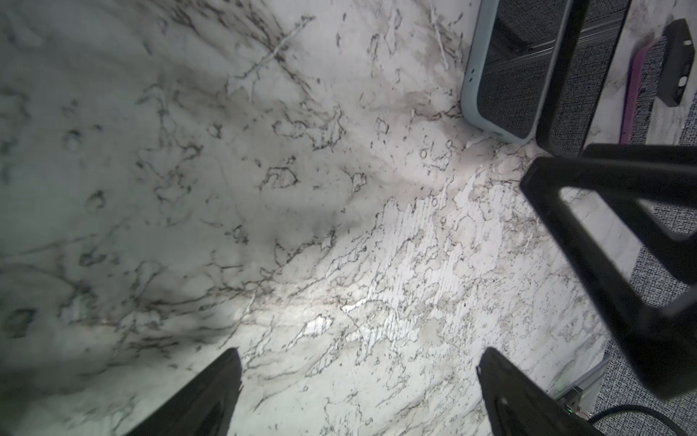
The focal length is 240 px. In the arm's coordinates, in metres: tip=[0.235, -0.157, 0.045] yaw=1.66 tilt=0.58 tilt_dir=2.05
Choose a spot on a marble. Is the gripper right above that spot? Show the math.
Marble: pixel (257, 193)
Spot straight below the gripper: (314, 309)
Gap right in the image ≈ -0.022 m
Gap up in the image ≈ 0.059 m
Image right, in the arm's axes = (cos(yaw), sin(yaw)) = (cos(1.66), sin(1.66)) = (-0.089, 0.996)
Image up, in the arm's axes = (-sin(yaw), cos(yaw)) = (-0.996, -0.089)
Move = gap right × image right + gap up × image up = -0.022 × (-0.089, 0.996) + 0.059 × (-0.996, -0.089) = (-0.057, -0.027) m
Goal = tip + move = (0.235, -0.157) + (-0.057, -0.027) = (0.178, -0.184) m
Length of the move = √((-0.057)² + (-0.027)²) = 0.063 m
Lined up (within 0.02 m)? 0.063 ≥ 0.02, so no
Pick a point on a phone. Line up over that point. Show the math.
Phone: pixel (519, 31)
Spot straight below the gripper: (314, 309)
Gap right in the image ≈ 0.134 m
Gap up in the image ≈ 0.142 m
Image right, in the arm's axes = (cos(yaw), sin(yaw)) = (cos(1.66), sin(1.66)) = (-0.089, 0.996)
Image up, in the arm's axes = (-sin(yaw), cos(yaw)) = (-0.996, -0.089)
Move = gap right × image right + gap up × image up = 0.134 × (-0.089, 0.996) + 0.142 × (-0.996, -0.089) = (-0.153, 0.121) m
Goal = tip + move = (0.235, -0.157) + (-0.153, 0.121) = (0.082, -0.036) m
Length of the move = √((-0.153)² + 0.121²) = 0.195 m
Lined up already (within 0.02 m)? 0.195 ≥ 0.02, so no
